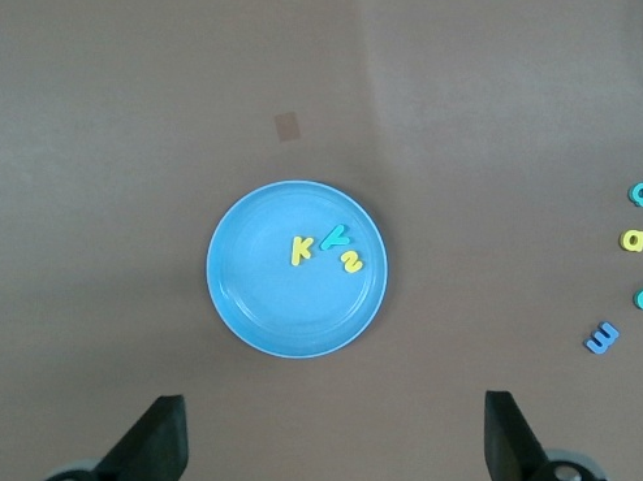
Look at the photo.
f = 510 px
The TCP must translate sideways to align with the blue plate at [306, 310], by 0.063 m to the left.
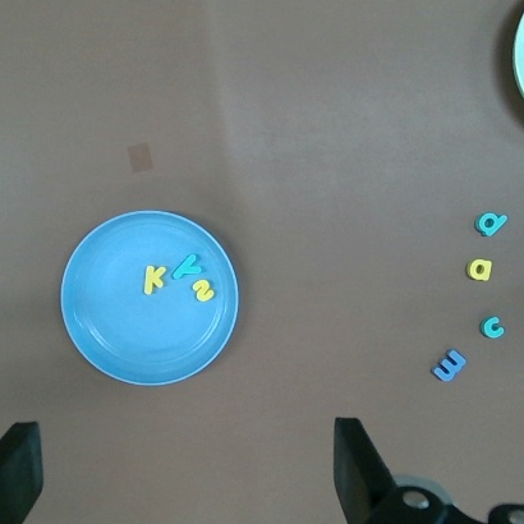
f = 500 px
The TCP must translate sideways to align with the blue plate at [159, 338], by 0.063 m to the left.
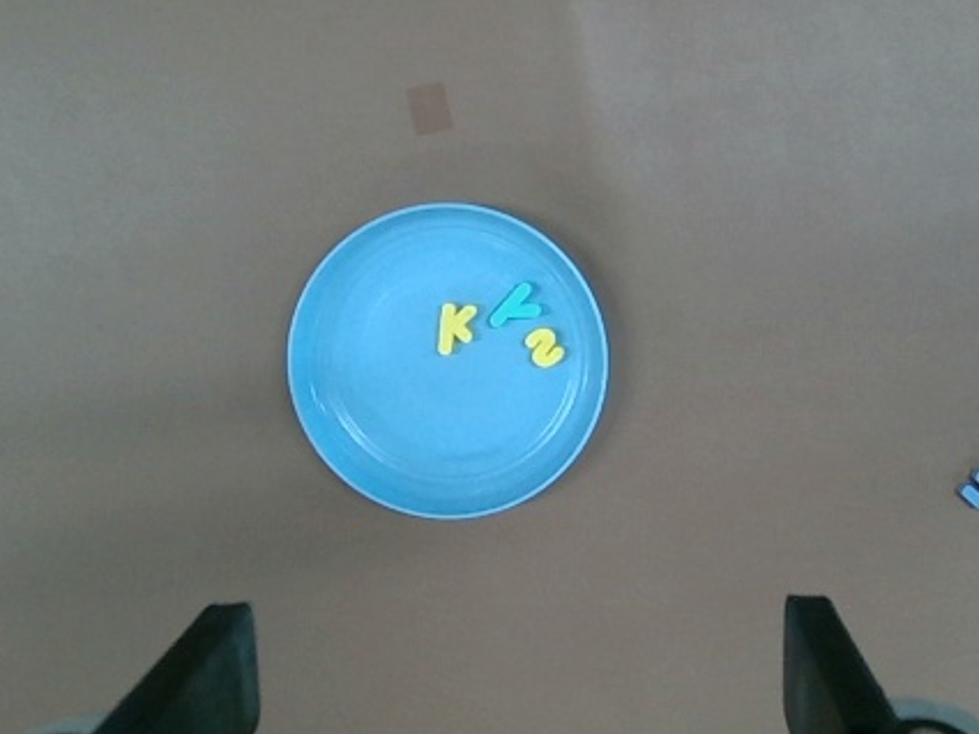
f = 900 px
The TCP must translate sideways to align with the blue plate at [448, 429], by 0.076 m to the left.
